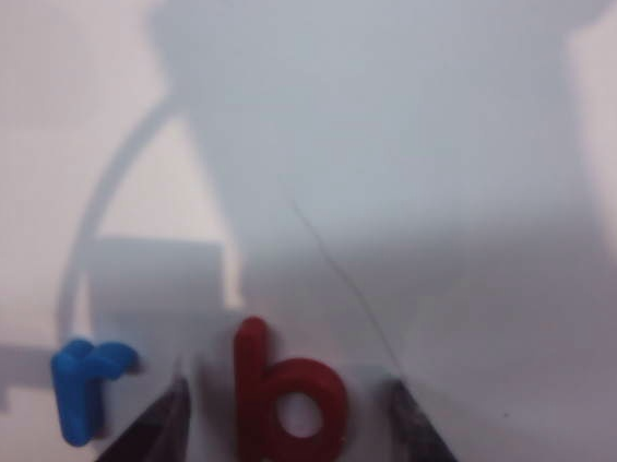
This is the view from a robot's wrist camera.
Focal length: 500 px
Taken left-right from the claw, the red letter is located 0.007 m to the left.
